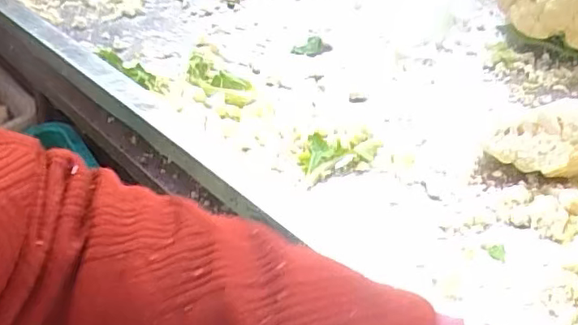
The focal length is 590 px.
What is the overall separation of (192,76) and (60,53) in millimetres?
147

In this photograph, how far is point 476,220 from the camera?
0.515 m

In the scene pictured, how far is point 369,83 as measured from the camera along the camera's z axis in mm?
688

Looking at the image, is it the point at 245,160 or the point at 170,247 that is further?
the point at 245,160

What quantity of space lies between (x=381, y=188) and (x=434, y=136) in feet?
0.353

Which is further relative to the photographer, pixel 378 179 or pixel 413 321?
pixel 378 179

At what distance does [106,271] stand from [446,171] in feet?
1.306

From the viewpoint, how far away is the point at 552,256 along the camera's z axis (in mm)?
485

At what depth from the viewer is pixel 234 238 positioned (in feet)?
0.901

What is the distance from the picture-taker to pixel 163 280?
257 mm

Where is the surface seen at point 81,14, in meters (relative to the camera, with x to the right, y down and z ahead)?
(-0.295, -0.211, 0.838)

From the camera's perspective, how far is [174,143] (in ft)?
1.633

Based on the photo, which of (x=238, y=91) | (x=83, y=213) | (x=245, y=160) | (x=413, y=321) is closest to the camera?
(x=413, y=321)

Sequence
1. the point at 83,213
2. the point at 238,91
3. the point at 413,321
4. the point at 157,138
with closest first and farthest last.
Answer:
the point at 413,321 < the point at 83,213 < the point at 157,138 < the point at 238,91

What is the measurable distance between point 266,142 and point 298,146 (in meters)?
0.035

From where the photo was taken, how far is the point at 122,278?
0.255 metres

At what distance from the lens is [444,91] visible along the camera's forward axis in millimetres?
682

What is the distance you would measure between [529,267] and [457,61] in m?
0.330

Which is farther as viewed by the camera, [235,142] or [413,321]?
[235,142]

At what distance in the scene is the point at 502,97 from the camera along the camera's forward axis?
667 millimetres

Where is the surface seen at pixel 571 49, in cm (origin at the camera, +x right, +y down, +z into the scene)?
(35.1, -14.0, 71.8)

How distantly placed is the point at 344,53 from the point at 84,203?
53.7cm

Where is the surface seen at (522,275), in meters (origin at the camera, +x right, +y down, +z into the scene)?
(0.189, 0.092, 0.475)
